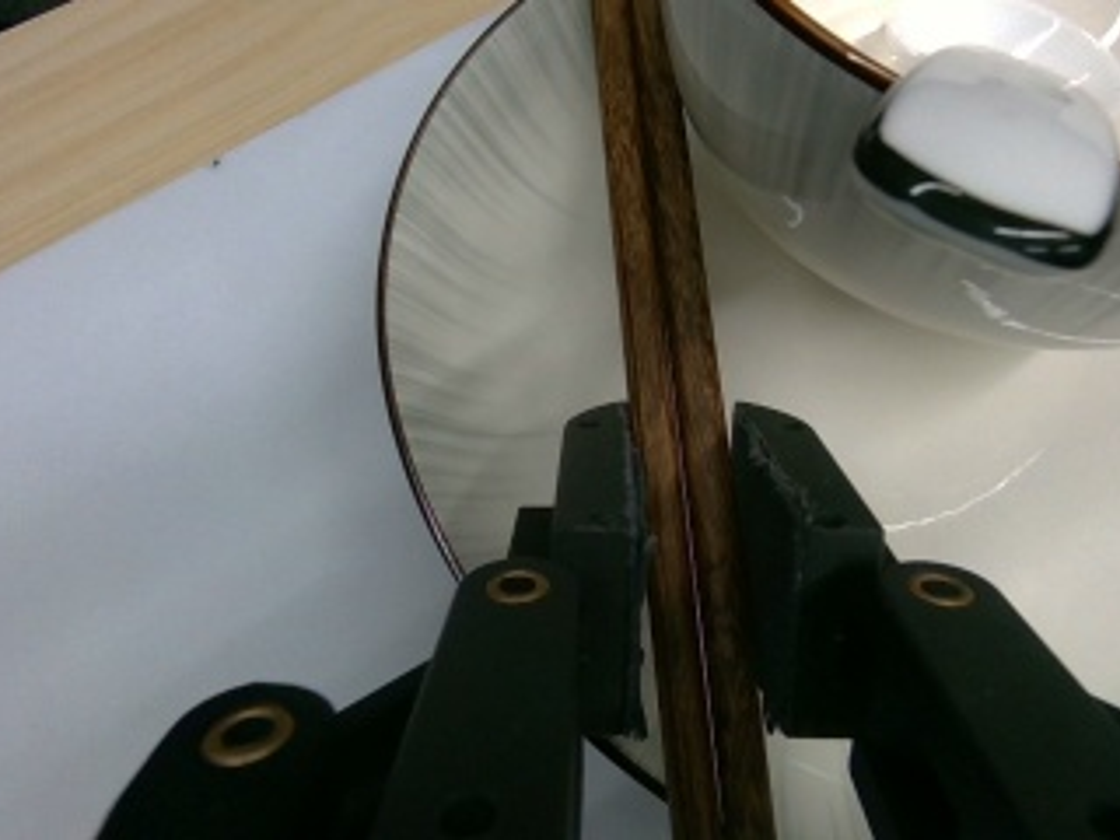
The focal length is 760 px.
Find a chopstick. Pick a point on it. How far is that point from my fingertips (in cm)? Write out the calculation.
Where the fingertips would meet: pixel (681, 470), depth ≈ 11.4 cm
Chopstick: pixel (705, 684), depth ≈ 8.2 cm
Ahead = object depth - fingertip depth = 8.2 - 11.4 = -3.2 cm
Right of the fingertips ≈ 0.0 cm
Down from the fingertips ≈ 2.1 cm
Straight-line distance = √(ahead² + right² + down²) = √((-3.2)² + 0.0² + 2.1²) = 3.8 cm
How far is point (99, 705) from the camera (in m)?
0.121
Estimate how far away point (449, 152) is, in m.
0.127
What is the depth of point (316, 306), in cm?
14.8
